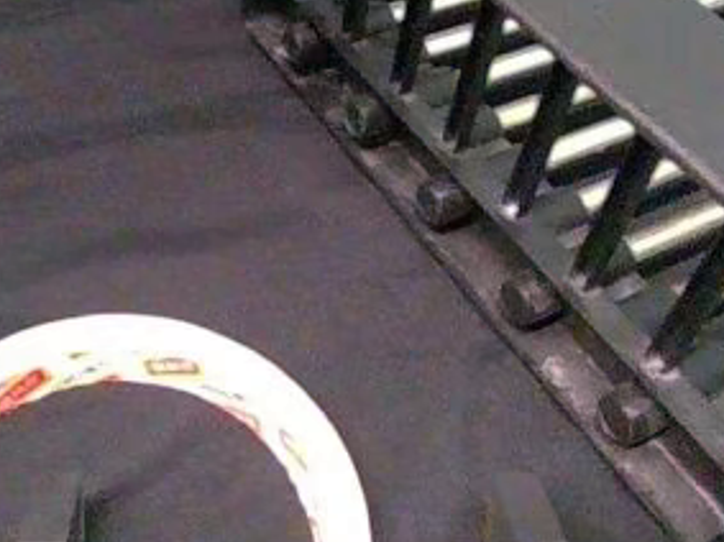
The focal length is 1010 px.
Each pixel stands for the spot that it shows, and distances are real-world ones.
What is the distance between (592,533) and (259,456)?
66 mm

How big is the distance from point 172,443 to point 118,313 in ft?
0.114

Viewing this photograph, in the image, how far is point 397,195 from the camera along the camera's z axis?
250mm

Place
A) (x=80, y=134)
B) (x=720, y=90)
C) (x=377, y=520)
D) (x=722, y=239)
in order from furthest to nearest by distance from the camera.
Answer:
(x=80, y=134), (x=377, y=520), (x=722, y=239), (x=720, y=90)

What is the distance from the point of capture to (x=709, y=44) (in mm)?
161

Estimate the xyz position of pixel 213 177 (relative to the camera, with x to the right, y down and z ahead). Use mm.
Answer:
(-38, -24, 251)

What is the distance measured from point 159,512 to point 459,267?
89 mm

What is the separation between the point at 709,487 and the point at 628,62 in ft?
0.297

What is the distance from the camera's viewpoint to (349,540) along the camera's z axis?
0.600ft

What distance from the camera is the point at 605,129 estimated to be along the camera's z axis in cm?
26.2

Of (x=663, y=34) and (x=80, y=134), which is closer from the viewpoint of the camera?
(x=663, y=34)

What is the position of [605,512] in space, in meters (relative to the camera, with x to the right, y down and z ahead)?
(0.047, 0.047, 0.206)

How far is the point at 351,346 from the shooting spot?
223 millimetres

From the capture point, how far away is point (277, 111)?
27.0 cm

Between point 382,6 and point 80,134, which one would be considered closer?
point 80,134

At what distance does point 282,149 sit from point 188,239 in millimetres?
40

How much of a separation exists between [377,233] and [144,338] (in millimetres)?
67

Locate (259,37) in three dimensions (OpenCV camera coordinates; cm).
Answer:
(-2.9, -6.7, 28.4)

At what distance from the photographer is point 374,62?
255 millimetres

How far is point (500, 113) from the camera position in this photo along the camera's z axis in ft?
0.865

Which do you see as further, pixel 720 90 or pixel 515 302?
pixel 515 302

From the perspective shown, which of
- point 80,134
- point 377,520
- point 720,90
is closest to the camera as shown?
point 720,90

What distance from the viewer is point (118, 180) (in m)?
0.245
